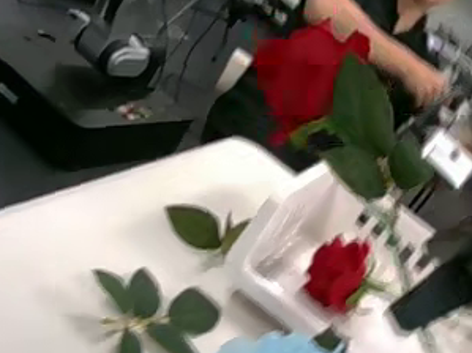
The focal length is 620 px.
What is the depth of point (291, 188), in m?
0.65
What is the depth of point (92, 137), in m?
2.04
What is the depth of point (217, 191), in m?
0.82
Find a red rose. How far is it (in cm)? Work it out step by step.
Pixel: (333, 273)
Edge pixels: (320, 304), (352, 241)
Size in pixels = sqrt((352 - 320)^2 + (304 - 241)^2) = 71 px
Real size ≈ 8.3 cm
Distance from the camera = focal length * real size / size in pixels = 620 * 8.3 / 71 = 72.5 cm
